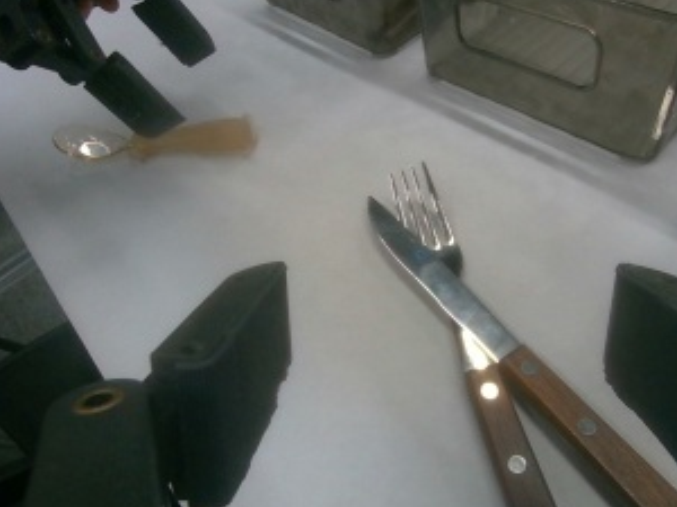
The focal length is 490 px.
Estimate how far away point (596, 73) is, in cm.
22.3
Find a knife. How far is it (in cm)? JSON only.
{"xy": [662, 505], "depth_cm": 14.8}
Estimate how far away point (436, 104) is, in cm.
29.6
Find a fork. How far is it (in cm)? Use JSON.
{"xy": [529, 499], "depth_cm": 15.5}
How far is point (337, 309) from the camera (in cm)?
21.9
